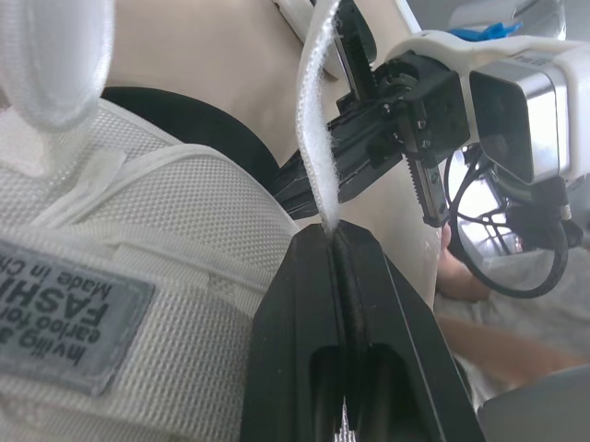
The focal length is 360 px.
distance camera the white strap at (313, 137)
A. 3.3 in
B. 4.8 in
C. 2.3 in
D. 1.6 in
A. 3.3 in

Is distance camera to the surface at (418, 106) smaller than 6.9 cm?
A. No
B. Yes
A. No

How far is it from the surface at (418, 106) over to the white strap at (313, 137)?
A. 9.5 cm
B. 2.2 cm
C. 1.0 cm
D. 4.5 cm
A. 9.5 cm

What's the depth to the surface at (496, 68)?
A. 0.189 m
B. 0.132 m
B. 0.132 m

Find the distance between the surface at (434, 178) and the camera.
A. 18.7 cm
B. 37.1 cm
A. 18.7 cm

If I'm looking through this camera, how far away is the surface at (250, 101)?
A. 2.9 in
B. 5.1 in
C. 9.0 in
C. 9.0 in

